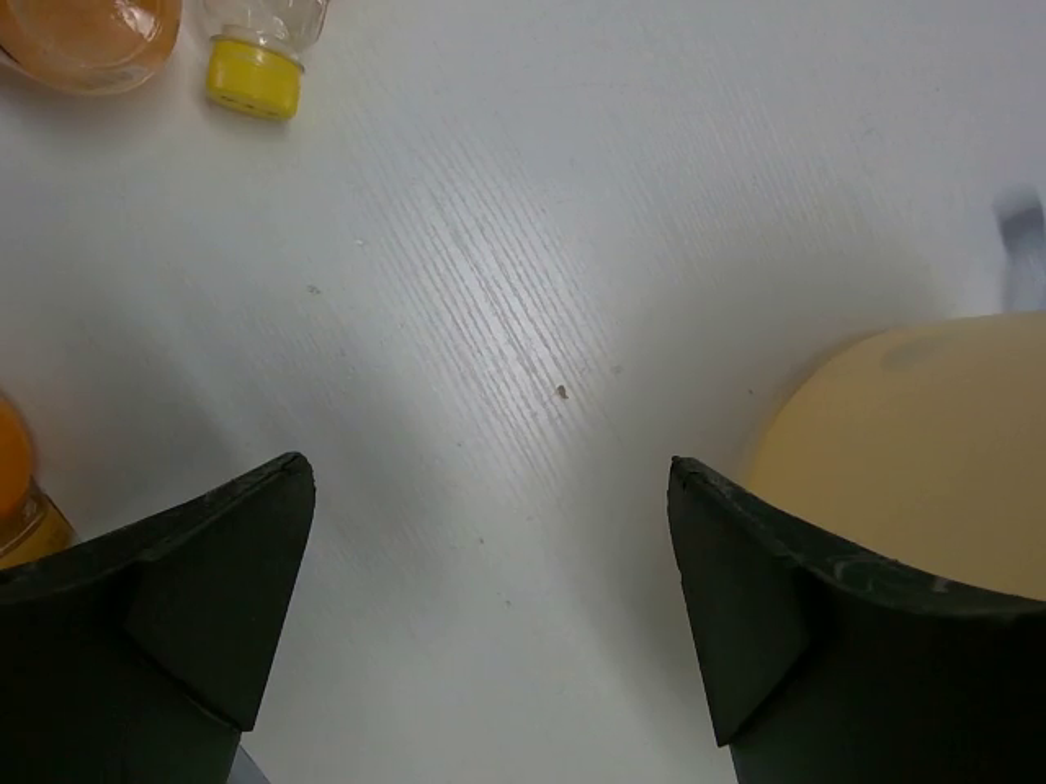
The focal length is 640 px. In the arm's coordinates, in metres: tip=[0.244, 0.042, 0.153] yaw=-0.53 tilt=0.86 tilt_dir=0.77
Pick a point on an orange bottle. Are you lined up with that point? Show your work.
Orange bottle: pixel (92, 48)
Going straight down, the gripper lands at: (407, 416)
Gap right in the image ≈ -0.106 m
Gap up in the image ≈ 0.125 m
Image right, in the arm's axes = (cos(yaw), sin(yaw)) = (cos(-0.53), sin(-0.53)) = (0.863, -0.506)
Image up, in the arm's axes = (-sin(yaw), cos(yaw)) = (0.506, 0.863)
Move = gap right × image right + gap up × image up = -0.106 × (0.863, -0.506) + 0.125 × (0.506, 0.863) = (-0.028, 0.162) m
New position = tip + move = (0.244, 0.042) + (-0.028, 0.162) = (0.216, 0.204) m
Distance to move = √((-0.028)² + 0.162²) = 0.164 m
Lined up (within 0.02 m)? 0.164 ≥ 0.02, so no
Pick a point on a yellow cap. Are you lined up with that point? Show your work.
Yellow cap: pixel (252, 80)
Going straight down, the gripper lands at: (407, 416)
Gap right in the image ≈ -0.060 m
Gap up in the image ≈ 0.127 m
Image right, in the arm's axes = (cos(yaw), sin(yaw)) = (cos(-0.53), sin(-0.53)) = (0.863, -0.506)
Image up, in the arm's axes = (-sin(yaw), cos(yaw)) = (0.506, 0.863)
Move = gap right × image right + gap up × image up = -0.060 × (0.863, -0.506) + 0.127 × (0.506, 0.863) = (0.012, 0.140) m
New position = tip + move = (0.244, 0.042) + (0.012, 0.140) = (0.256, 0.182) m
Distance to move = √(0.012² + 0.140²) = 0.141 m
Lined up (within 0.02 m)? 0.141 ≥ 0.02, so no
